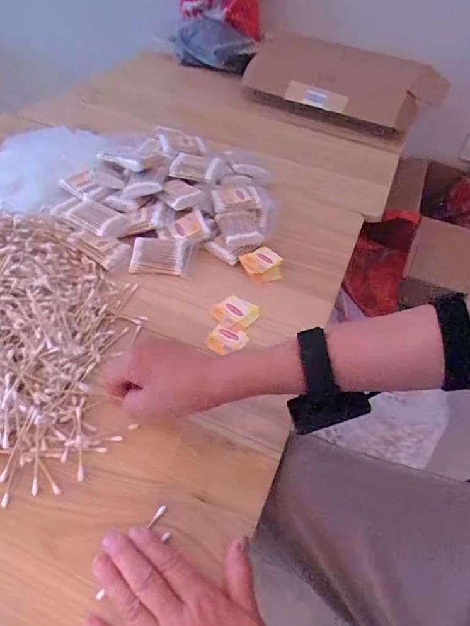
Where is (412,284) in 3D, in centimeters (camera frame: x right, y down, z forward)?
(46.3, -7.5, 110.4)

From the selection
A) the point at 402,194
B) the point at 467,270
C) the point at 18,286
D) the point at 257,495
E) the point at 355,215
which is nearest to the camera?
the point at 257,495

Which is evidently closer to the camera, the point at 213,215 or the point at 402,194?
the point at 213,215

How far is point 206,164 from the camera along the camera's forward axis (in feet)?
2.269

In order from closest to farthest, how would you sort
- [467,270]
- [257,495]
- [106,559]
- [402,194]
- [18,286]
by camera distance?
1. [106,559]
2. [257,495]
3. [18,286]
4. [467,270]
5. [402,194]

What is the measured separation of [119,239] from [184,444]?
0.336 meters

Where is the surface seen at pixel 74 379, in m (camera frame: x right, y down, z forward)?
(-0.173, 0.072, 0.457)

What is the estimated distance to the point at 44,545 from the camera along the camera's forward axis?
36.7cm

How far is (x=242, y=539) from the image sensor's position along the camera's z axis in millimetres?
369

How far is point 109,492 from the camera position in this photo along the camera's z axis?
398mm

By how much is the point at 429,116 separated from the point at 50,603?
112.7 cm

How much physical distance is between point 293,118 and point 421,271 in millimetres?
500

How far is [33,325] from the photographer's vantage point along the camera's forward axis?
47.3 centimetres

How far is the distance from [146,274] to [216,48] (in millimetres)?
791

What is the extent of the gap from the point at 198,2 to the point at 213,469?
49.65 inches

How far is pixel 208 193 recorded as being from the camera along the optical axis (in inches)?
25.97

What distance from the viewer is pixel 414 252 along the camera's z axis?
1.086 metres

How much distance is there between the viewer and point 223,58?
1.107 m

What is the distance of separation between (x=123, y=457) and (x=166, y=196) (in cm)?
39.8

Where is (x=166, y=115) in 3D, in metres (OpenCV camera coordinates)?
(-0.172, -0.498, 1.070)

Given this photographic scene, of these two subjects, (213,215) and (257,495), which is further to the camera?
(213,215)

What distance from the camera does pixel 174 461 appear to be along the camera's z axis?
0.423 meters

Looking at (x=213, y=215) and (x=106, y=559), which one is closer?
(x=106, y=559)
